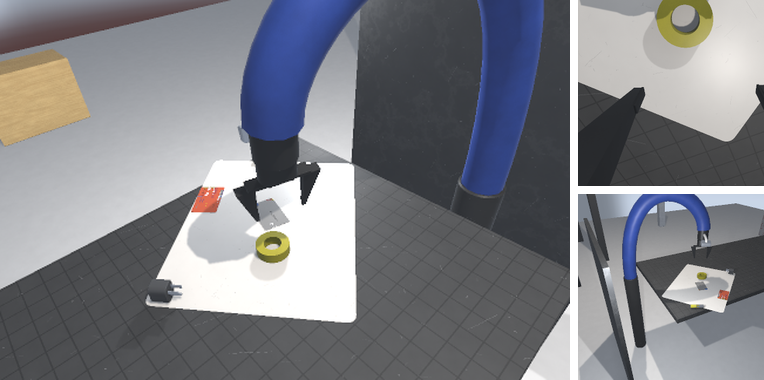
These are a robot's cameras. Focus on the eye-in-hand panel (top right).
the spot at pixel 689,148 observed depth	12 inches
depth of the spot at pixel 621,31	9 inches
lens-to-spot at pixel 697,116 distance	10 inches
